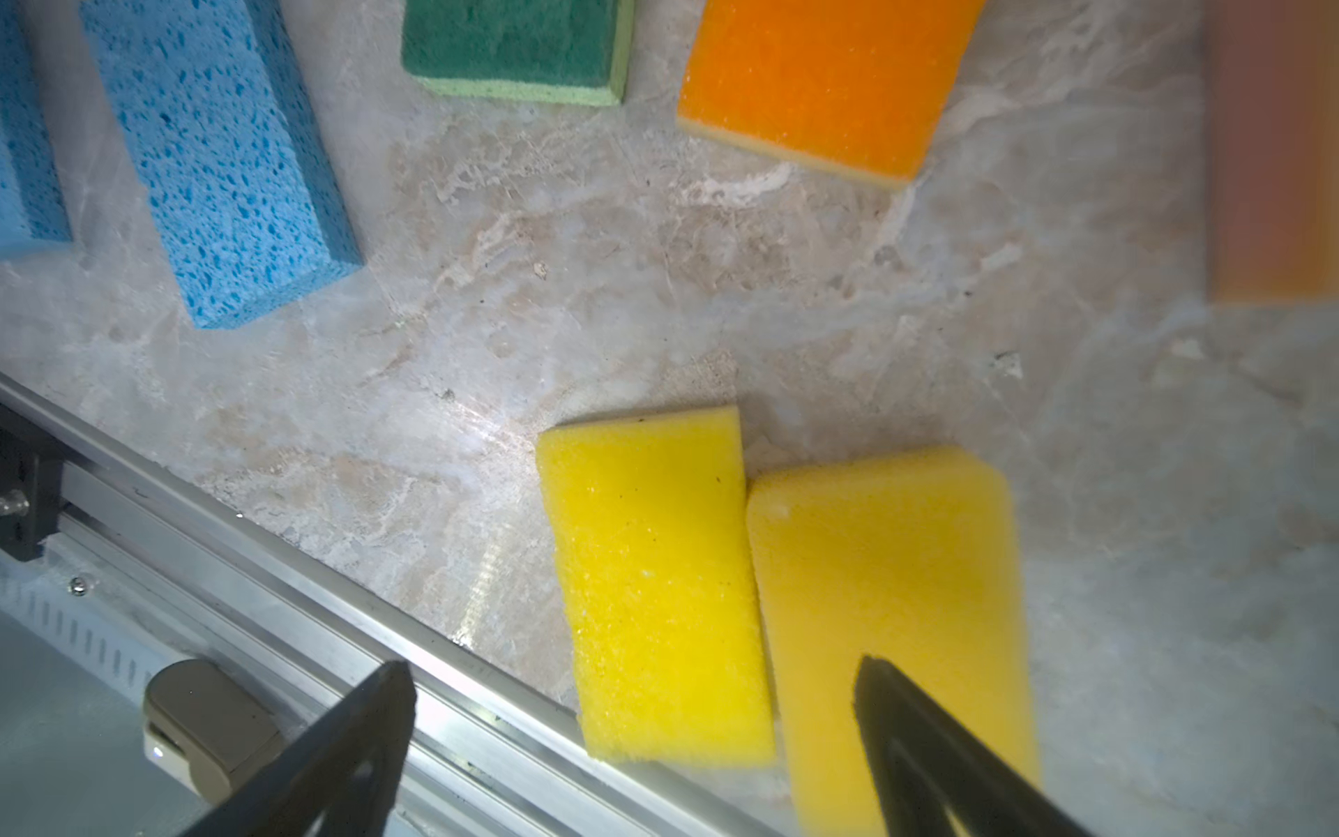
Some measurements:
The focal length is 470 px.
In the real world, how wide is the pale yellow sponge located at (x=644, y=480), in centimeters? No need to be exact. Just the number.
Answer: 7
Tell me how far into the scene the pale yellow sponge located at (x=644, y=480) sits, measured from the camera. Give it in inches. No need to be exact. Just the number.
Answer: 6
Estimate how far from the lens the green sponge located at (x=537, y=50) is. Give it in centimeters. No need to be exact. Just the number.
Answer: 14
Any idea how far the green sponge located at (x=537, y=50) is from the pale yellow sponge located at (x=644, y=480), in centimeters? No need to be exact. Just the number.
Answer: 13
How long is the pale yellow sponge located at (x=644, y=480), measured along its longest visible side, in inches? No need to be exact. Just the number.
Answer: 5
